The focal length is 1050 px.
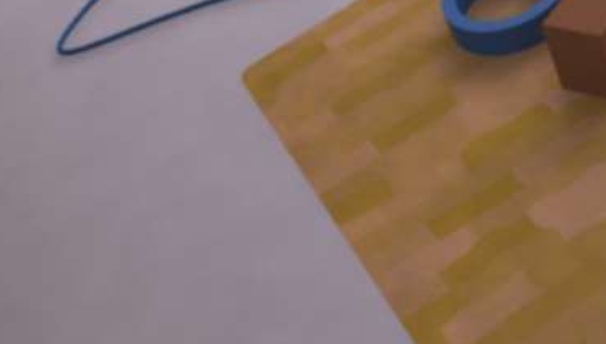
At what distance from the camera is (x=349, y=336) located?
637 millimetres

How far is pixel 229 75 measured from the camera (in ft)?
2.868

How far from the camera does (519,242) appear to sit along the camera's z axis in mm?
630

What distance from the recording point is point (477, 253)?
2.091 feet

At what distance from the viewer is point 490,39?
0.742m

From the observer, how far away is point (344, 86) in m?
0.801

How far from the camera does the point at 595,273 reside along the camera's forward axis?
591 mm
